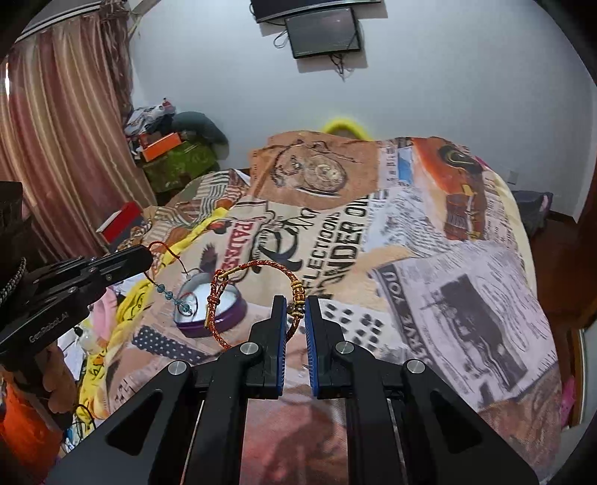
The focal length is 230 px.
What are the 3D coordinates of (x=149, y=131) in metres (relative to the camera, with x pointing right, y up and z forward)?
(-1.014, 0.832, 1.275)

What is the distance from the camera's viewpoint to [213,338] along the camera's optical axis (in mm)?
284

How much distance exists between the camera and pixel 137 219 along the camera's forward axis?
3.541ft

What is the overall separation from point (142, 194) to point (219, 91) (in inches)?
40.30

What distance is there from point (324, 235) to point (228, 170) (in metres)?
0.86

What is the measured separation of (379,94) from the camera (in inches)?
41.39

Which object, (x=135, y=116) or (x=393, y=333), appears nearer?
(x=393, y=333)

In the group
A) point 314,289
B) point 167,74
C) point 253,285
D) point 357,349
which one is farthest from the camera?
point 167,74

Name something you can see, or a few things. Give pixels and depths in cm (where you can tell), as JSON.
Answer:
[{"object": "red-and-gold braided bracelet", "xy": [258, 266]}, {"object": "heart-shaped purple tin", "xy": [220, 321], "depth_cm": 28.0}, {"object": "printed newspaper-pattern bedspread", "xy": [410, 239], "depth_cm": 31.5}]

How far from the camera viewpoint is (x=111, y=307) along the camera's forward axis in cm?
56.1

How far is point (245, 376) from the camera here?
6.8 centimetres

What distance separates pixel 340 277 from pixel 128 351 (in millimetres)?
355

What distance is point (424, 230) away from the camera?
1.132ft

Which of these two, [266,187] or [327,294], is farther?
[266,187]

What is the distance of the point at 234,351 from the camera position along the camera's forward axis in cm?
7.6

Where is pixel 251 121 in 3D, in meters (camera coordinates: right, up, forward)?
(-0.284, 0.899, 1.462)

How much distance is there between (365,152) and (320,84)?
797mm

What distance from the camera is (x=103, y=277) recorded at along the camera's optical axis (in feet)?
0.38
